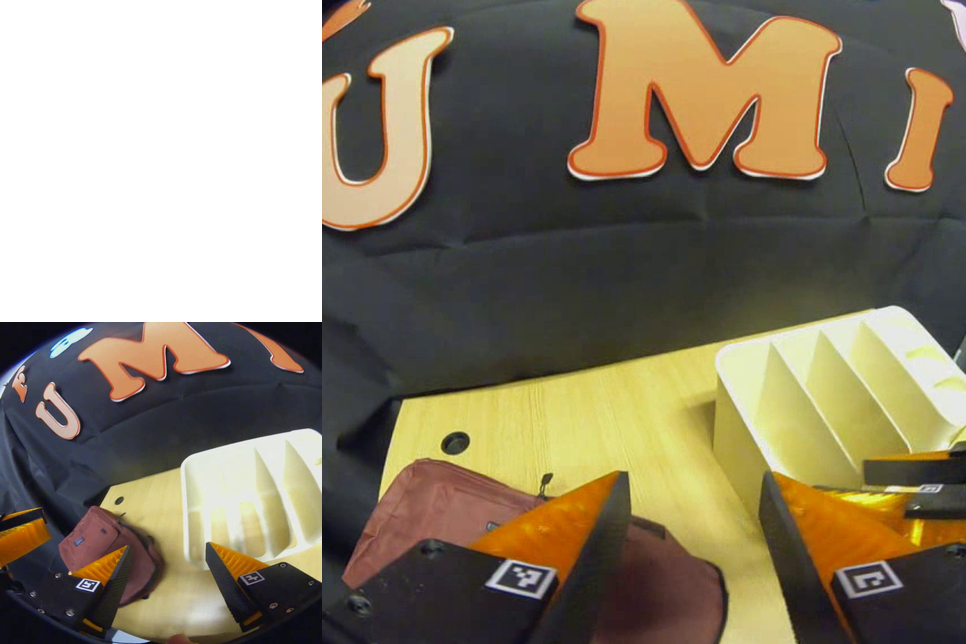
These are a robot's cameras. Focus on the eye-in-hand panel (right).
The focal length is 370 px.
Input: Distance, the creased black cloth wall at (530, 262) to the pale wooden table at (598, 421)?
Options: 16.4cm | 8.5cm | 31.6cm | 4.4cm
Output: 31.6cm
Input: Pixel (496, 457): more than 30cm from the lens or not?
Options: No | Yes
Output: Yes
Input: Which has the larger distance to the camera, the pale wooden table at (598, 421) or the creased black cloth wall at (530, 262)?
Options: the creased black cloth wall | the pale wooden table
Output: the pale wooden table
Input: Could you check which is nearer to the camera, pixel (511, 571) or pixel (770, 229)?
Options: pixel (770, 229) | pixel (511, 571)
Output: pixel (511, 571)
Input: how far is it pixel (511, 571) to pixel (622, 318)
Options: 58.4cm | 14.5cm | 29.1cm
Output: 58.4cm
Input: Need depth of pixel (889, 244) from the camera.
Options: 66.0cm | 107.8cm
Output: 66.0cm
